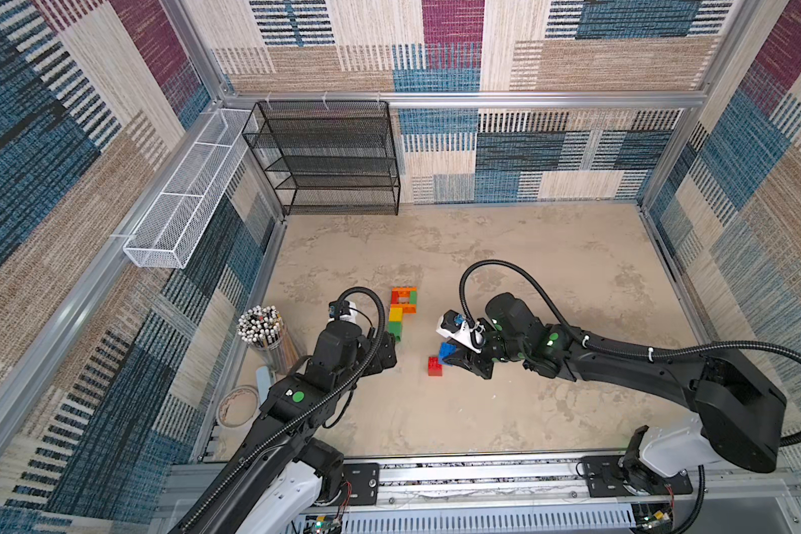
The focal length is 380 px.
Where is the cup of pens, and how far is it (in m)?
(263, 327), 0.767 m
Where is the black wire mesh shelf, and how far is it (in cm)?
(320, 157), 112.0 cm
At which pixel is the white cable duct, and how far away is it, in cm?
(621, 520), 71.2 cm
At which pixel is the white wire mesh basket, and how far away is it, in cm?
(168, 235), 71.6 cm
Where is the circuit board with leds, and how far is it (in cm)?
(650, 517), 72.3 cm
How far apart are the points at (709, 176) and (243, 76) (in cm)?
118.4
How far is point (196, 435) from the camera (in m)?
0.856
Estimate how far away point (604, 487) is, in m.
0.738
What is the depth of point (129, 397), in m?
0.683
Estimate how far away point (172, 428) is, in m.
0.784
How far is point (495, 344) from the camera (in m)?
0.696
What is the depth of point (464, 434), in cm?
81.0
